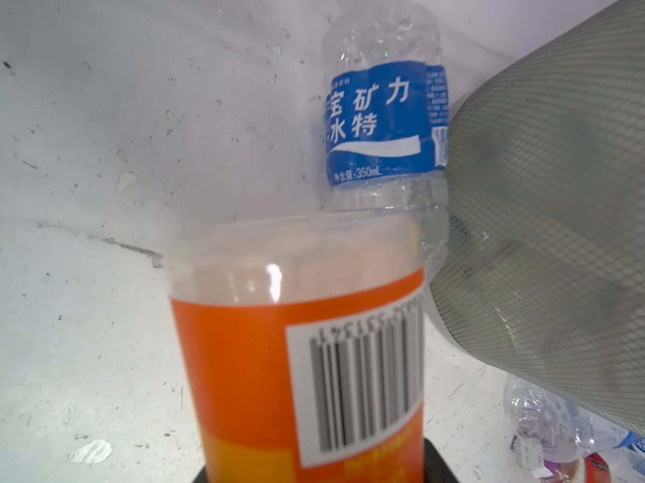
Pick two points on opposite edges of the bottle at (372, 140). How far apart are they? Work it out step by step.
True size: about 6.1 cm
Endpoints: (326, 141), (447, 139)
Size in the image = sqrt((447 - 326)^2 + (141 - 139)^2) = 121 px
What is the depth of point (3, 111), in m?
0.137
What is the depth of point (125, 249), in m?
0.160
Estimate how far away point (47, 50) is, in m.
0.141
